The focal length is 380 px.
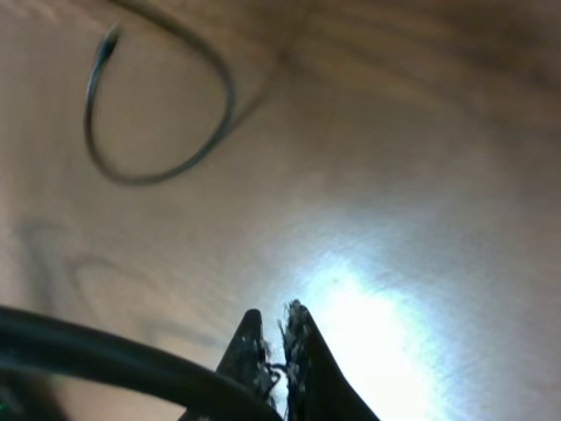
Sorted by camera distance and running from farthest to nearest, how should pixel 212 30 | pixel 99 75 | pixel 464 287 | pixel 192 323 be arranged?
pixel 99 75, pixel 192 323, pixel 212 30, pixel 464 287

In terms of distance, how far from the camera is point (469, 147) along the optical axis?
0.591 feet

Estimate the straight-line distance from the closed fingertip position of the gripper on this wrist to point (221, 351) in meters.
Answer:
0.19

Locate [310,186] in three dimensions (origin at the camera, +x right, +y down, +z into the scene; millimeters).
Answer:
(17, -14, 223)

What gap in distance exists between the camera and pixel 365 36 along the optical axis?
0.20 meters

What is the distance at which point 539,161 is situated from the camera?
0.17m

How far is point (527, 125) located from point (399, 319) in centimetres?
11.0

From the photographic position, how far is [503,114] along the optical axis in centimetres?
17.3

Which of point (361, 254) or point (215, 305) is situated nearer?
point (361, 254)

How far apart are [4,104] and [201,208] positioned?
0.31 meters

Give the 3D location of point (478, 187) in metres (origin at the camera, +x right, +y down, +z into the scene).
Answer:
(0.092, -0.011, 0.179)

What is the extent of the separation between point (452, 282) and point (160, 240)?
204mm

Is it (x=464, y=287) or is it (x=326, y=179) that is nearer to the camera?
(x=464, y=287)

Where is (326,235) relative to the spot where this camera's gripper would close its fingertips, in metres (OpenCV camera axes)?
(0.030, -0.020, 0.125)

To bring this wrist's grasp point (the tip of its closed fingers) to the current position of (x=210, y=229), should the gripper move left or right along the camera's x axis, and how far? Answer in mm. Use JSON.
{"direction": "left", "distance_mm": 45}

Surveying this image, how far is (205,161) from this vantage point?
0.26 meters

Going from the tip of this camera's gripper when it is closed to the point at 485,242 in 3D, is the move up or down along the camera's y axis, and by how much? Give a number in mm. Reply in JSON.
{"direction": "up", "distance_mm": 19}

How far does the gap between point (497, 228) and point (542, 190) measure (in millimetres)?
24

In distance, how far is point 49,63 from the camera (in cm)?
35.3

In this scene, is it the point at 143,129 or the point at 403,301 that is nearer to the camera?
the point at 403,301

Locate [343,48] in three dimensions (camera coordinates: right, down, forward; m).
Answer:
(0.034, -0.088, 0.207)

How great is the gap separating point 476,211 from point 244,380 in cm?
15.6

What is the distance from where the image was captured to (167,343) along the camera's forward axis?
293 mm

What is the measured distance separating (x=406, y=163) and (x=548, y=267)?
0.08m

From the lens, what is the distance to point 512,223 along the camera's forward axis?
0.570ft

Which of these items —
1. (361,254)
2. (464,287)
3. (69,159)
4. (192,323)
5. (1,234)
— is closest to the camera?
(464,287)

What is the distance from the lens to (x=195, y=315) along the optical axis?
277 millimetres
